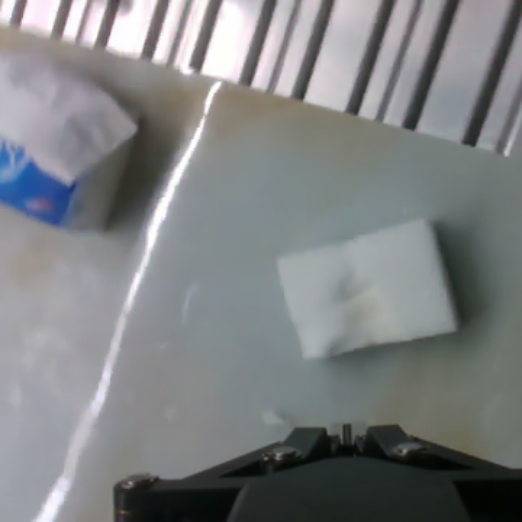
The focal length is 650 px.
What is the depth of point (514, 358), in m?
0.40
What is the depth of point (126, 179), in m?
0.47
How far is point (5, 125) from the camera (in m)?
0.43
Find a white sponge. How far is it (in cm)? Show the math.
Position in the image: (364, 284)
Endpoints: (290, 312), (445, 273)
Span in pixels = sqrt((445 - 290)^2 + (312 - 273)^2) = 160 px
True span: about 10.0 cm
Depth = focal length * true span / span in pixels = 650 * 10.0 / 160 = 40.6 cm
